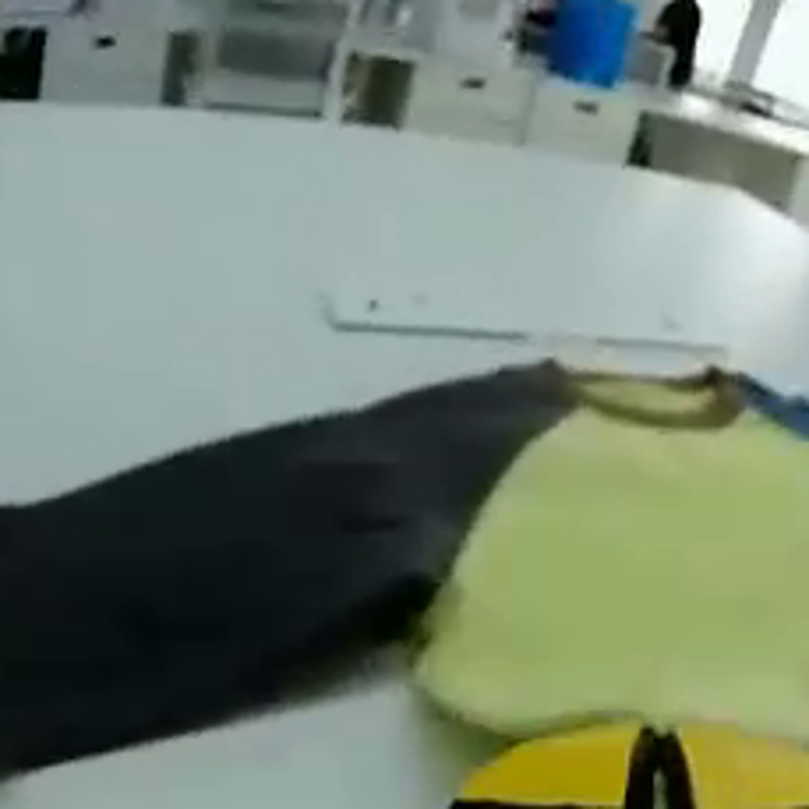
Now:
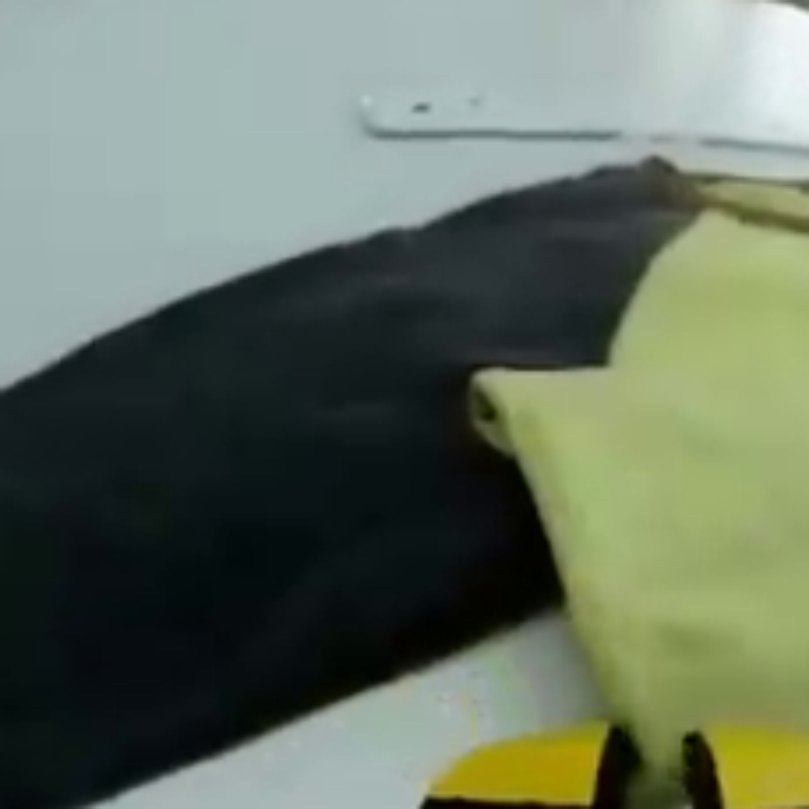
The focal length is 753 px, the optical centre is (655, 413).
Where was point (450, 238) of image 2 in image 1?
[372, 422]
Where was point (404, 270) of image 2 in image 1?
[334, 446]
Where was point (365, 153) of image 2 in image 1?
[321, 339]
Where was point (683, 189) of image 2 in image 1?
[566, 386]
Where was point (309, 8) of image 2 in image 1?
[291, 182]
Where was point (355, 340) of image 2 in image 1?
[301, 495]
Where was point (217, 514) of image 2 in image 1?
[204, 598]
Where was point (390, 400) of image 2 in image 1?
[321, 539]
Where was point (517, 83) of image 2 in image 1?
[454, 279]
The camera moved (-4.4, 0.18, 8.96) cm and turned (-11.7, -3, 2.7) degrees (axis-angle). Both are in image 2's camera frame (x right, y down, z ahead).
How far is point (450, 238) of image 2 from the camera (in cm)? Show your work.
Same point in image 1: (372, 422)
Lens distortion: too large to triangulate
Depth by eye ≈ 25.4 cm
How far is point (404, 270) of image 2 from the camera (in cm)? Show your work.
Same point in image 1: (334, 446)
Lens distortion: too large to triangulate
Depth by eye ≈ 23.1 cm
